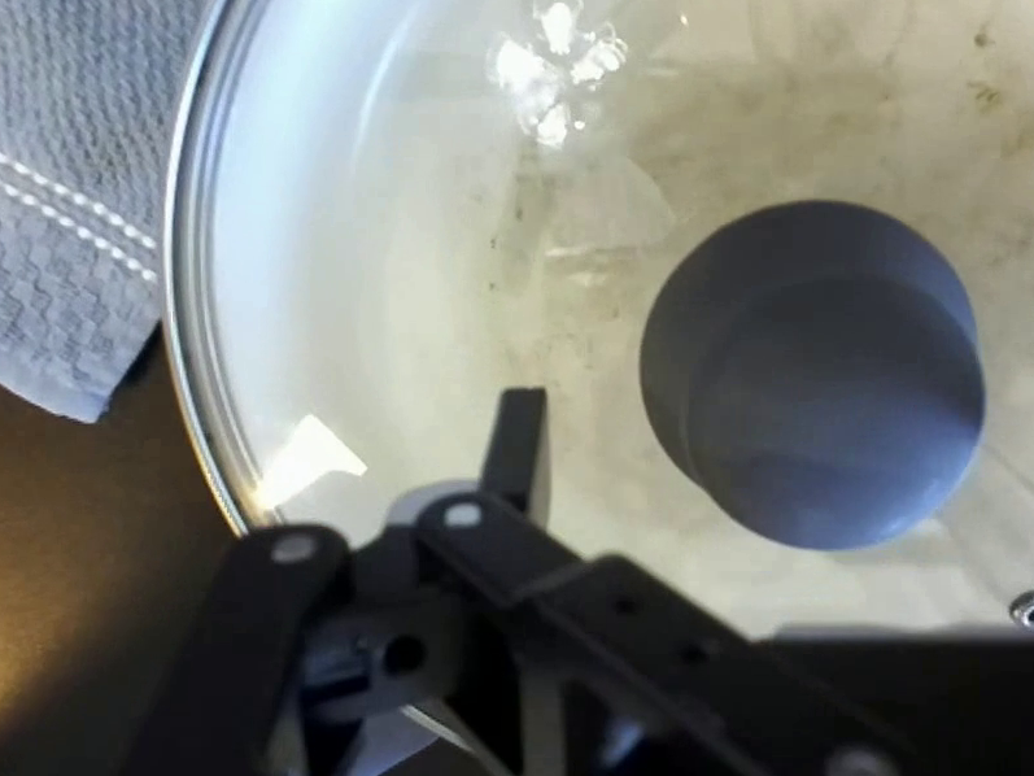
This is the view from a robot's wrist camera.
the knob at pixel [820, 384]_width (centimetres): 6
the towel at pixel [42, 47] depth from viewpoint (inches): 10
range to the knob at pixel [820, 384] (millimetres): 162
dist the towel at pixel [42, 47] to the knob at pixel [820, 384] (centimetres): 23
